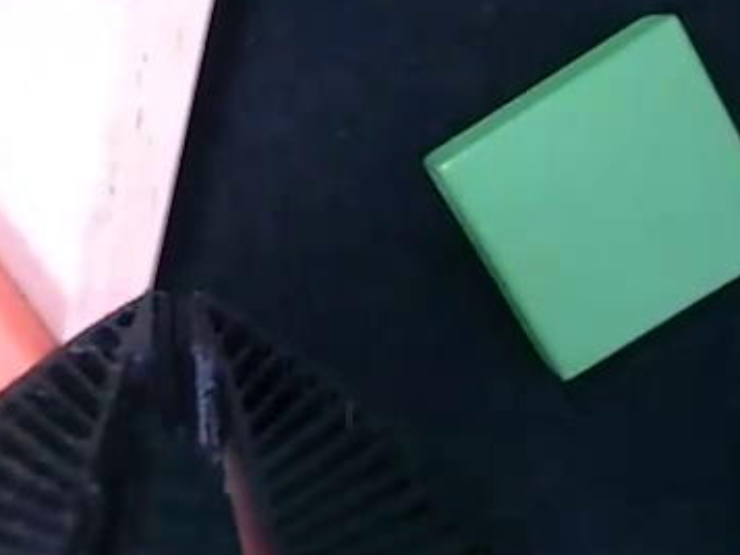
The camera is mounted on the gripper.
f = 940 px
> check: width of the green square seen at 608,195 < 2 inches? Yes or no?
Yes
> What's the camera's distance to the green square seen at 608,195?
4.7 inches
